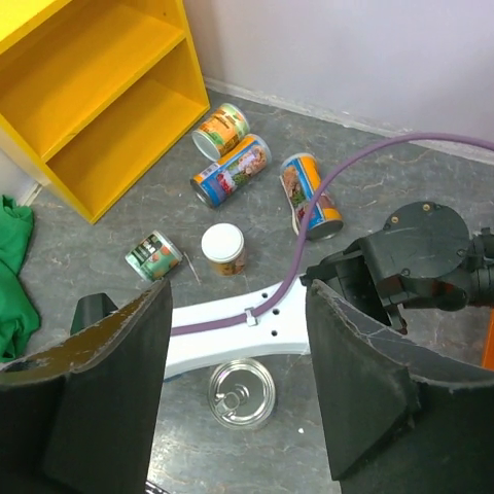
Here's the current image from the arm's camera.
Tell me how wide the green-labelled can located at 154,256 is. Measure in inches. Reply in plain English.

Maybe 2.8 inches.

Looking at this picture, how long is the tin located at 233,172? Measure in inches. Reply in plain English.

Approximately 5.9 inches.

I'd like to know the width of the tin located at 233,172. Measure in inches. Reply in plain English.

It's about 2.4 inches across.

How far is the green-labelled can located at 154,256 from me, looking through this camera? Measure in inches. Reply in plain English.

25.3 inches or so.

